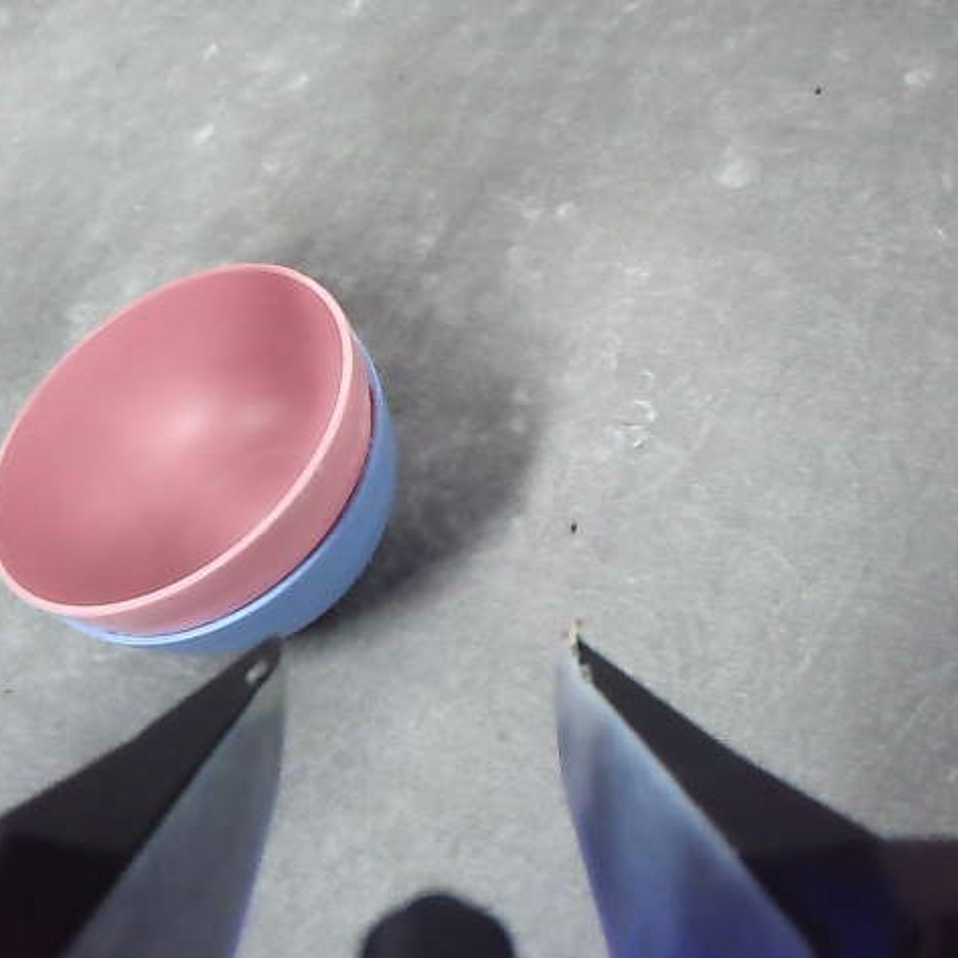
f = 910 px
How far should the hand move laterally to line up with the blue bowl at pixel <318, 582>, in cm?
left by 4
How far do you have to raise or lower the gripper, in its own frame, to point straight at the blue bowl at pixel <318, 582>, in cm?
down by 7
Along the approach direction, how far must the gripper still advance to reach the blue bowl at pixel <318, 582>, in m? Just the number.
0.17
